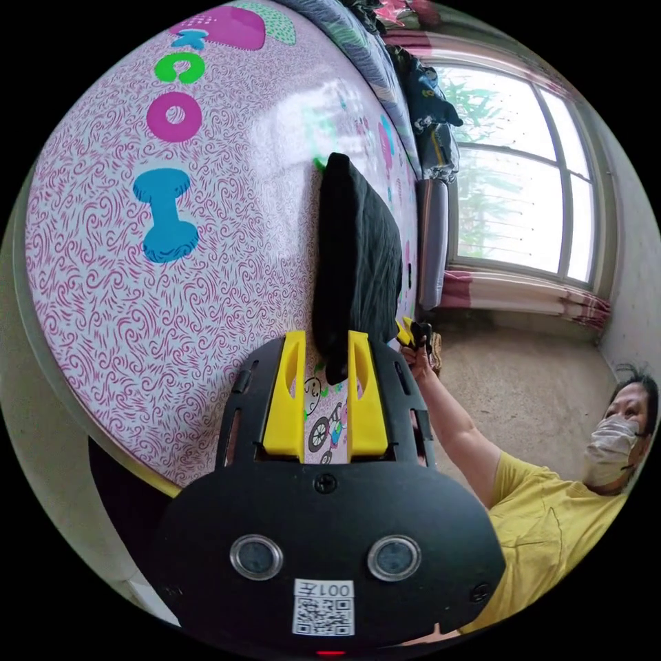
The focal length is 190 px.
### How far away does pixel 472,403 sit from the point where this was shot?
approx. 42.1 inches

### How far away does pixel 376,436 sit from the point where this was shot?
approx. 2.6 inches

### How far away does pixel 491,434 sit from the point where this was shot?
approx. 33.3 inches

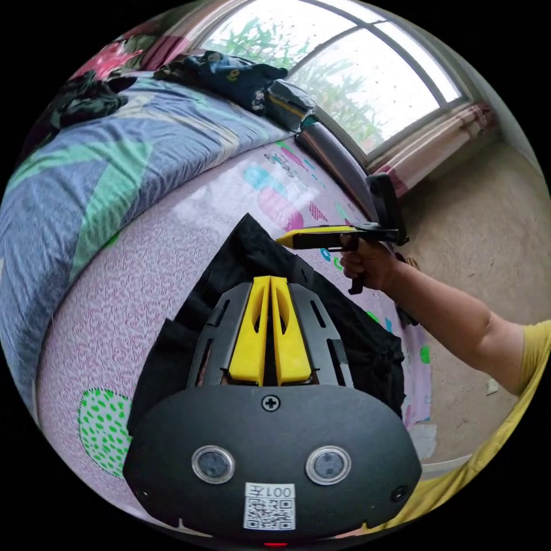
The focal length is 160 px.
### How far away does pixel 186,315 sit from the point where this was shot?
approx. 6.4 inches

### How far away does pixel 152,334 sit from the point where this was shot?
approx. 5.6 inches

### How far away does pixel 285,196 sit from the point where this was shot?
approx. 17.7 inches

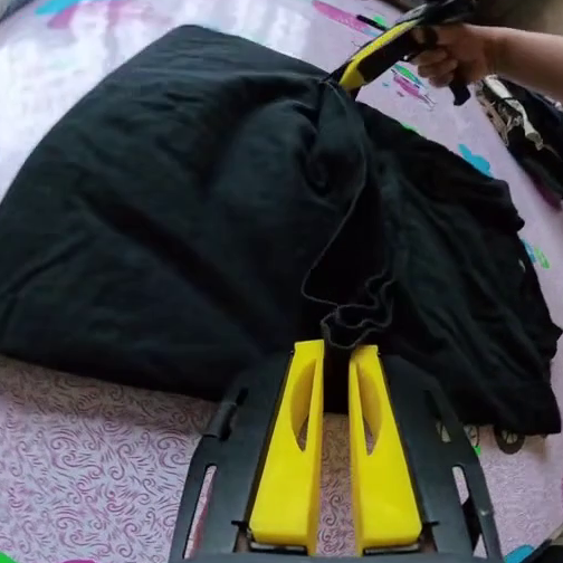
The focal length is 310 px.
### How far away does pixel 379,124 sit from the point where this was shot?
approx. 13.1 inches

### How far away does pixel 152,444 sit from the point where this was shot?
approx. 5.1 inches

### How far away does pixel 533,121 sit from the point where this was shot?
approx. 20.3 inches

